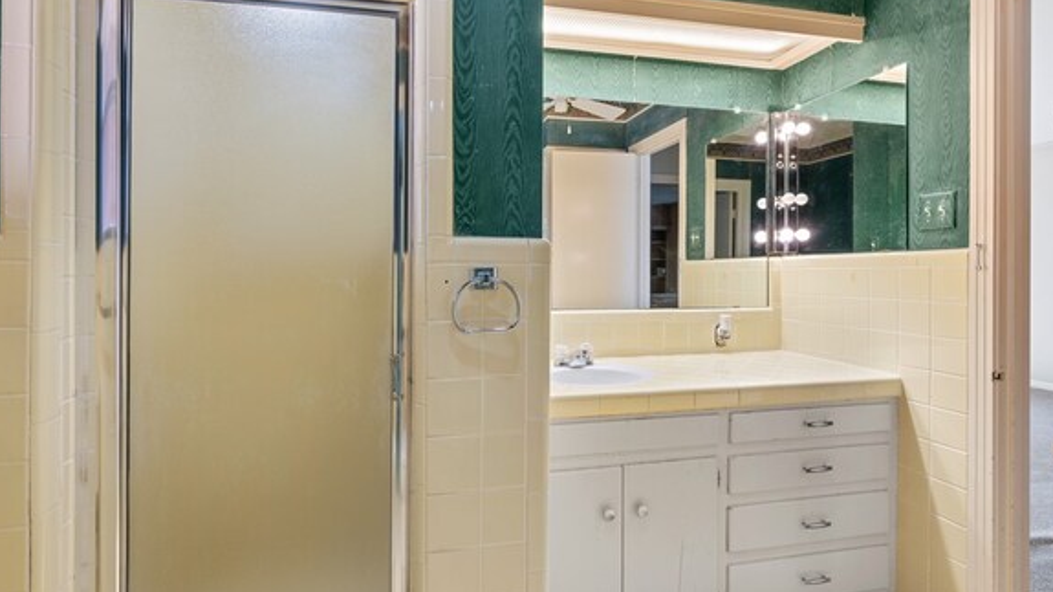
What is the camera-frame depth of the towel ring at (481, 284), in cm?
138.2
